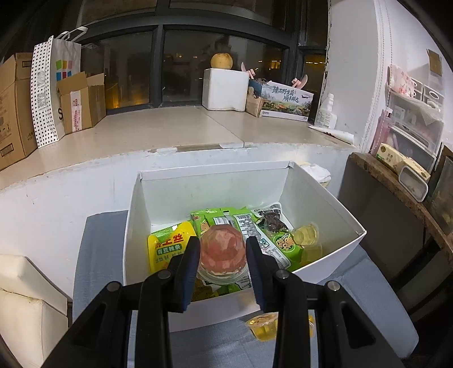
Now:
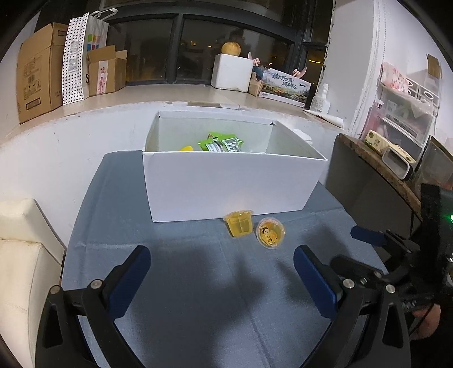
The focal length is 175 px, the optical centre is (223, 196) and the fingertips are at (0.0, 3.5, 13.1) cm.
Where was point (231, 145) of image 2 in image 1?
[244, 220]
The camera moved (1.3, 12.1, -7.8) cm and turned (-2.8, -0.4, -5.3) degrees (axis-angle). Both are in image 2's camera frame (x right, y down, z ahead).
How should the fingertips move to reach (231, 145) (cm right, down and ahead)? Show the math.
Match in image 1: (244, 220)
Lens distortion: small
Without the rotation = (244, 220) rotated by (2.8, 0.4, 5.3) degrees = (243, 213)
Parallax in y = 213 - 145 = 68 px
Pixels from centre = 213 - 196 = 17 px
Depth = (focal length * move down - pixels from centre * move ahead) / parallax = (175 * 12.1 - 17 * (-7.8)) / 68 = (2117.5 - (-132.6)) / 68 = 2250.1 / 68 = 33.1 cm
Right of the camera ≈ 1.6 cm
Down from the camera ≈ -10.0 cm
From the fingertips = (right, down, depth) - fingertips = (1.6, -10.0, 33.1) - (0.0, 3.5, 13.1) = (1.6, -13.5, 20.0) cm
If I closed now, would that point be between the fingertips? no
